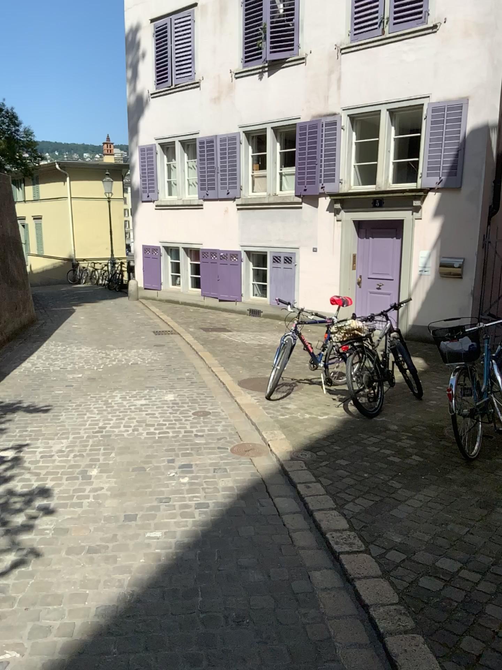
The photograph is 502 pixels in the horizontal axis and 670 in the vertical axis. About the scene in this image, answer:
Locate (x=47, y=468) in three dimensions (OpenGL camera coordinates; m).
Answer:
(-1.40, -0.92, -3.81)

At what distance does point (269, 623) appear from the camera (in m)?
2.29

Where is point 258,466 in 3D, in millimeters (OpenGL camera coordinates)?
(47, -925, -3900)

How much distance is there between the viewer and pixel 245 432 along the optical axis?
179 inches

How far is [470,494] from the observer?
3471mm

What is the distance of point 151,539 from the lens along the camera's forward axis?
9.61 feet

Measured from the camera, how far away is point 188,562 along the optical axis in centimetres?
272

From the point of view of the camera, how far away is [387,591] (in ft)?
8.03

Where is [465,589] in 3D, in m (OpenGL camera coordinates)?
(0.95, -1.14, -2.49)

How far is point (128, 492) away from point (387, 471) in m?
1.73

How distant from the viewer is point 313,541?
2916 mm

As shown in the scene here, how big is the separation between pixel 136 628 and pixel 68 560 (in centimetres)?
64

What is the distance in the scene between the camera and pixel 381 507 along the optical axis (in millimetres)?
3273

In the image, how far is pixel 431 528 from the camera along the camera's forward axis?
3.04 metres

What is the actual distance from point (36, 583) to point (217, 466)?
1581 millimetres
